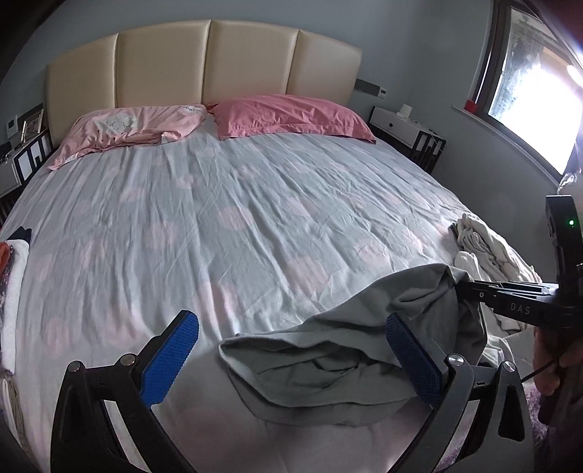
<question>The spot at (351, 397) to the spot at (327, 207), how far, in cm? Round it. Say it as you would aloud.</question>
<answer>Thirty-nine centimetres</answer>
<question>What's the z-distance of the spot at (242, 177) from the camera, in cm? Round it. Say it as you would aloud.</question>
<answer>Fifty-three centimetres</answer>
<question>At what distance from the camera does the spot at (263, 409) appear, in cm? Round it. Say it as you would aloud.</question>
<answer>Twenty centimetres</answer>
<question>Depth-wise, the spot at (327, 207) or the spot at (351, 397): which comes first?</question>
<answer>The spot at (351, 397)</answer>
<question>How much is the distance from the spot at (461, 211) to the spot at (242, 177), in cm? Round it. Say it as you would aloud.</question>
<answer>Eighty centimetres</answer>
<question>Is the camera closer to the spot at (279, 136) than to the spot at (248, 395)? (Y/N)</question>
<answer>N</answer>
